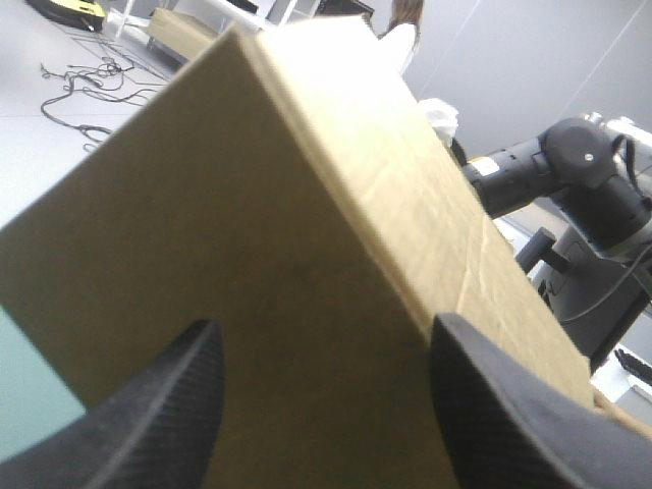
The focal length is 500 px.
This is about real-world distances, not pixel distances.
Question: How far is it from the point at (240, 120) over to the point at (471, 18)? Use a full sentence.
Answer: The Euclidean distance from the point at (240, 120) to the point at (471, 18) measures 3.74 metres.

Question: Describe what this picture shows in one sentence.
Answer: A tilted brown box fills much of the view close to a dark gripper, with robot equipment and tangled cables in the background.

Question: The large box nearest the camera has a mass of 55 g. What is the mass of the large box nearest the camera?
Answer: 55 g

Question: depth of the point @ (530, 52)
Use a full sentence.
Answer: The z-distance from the camera to the point @ (530, 52) is 3.28 metres.

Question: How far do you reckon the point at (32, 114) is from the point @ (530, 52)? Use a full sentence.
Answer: The real-world distance between the point at (32, 114) and the point @ (530, 52) is approximately 2.99 metres.

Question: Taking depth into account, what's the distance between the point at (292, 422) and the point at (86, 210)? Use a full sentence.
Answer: Measured point to point, the point at (292, 422) and the point at (86, 210) are 0.07 metres apart.

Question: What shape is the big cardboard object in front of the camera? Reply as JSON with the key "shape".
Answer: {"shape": "rectangular box"}

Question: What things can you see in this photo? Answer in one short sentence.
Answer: A cardboard box, two dark gripper fingers, a black robot arm and some loose cables are in view.

